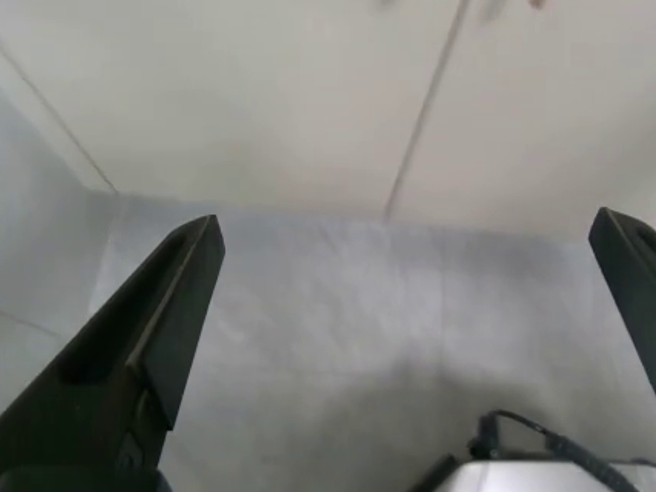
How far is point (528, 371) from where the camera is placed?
0.780m

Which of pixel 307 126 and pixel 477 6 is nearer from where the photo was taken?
pixel 477 6

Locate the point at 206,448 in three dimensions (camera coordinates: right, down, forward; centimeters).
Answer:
(-17.2, 29.1, 72.7)

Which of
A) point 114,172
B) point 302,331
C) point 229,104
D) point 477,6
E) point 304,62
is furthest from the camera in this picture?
point 302,331

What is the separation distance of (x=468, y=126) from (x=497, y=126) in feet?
0.098

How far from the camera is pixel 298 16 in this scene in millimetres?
397

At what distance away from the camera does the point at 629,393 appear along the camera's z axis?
0.775 m

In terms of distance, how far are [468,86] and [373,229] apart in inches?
16.97

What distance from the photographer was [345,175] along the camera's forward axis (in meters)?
0.635

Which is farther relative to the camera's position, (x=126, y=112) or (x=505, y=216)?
(x=505, y=216)

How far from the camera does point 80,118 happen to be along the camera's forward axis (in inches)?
22.26

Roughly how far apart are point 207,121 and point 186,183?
0.521 ft

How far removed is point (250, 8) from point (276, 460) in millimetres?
593

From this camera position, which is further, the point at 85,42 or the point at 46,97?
the point at 46,97

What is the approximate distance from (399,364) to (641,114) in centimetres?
48.9

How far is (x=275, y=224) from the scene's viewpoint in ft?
2.797

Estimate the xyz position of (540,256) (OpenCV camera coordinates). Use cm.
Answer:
(37.6, 2.0, 85.2)

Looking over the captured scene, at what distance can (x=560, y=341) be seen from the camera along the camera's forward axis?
0.799m

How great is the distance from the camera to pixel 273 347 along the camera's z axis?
782 millimetres

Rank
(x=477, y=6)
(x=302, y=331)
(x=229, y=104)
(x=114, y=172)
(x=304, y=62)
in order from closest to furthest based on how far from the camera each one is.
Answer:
(x=477, y=6) < (x=304, y=62) < (x=229, y=104) < (x=114, y=172) < (x=302, y=331)

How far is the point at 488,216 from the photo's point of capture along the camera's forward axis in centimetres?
70.9

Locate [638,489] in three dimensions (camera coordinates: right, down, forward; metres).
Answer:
(0.346, 0.273, 0.518)

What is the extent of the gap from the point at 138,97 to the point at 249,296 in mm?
375
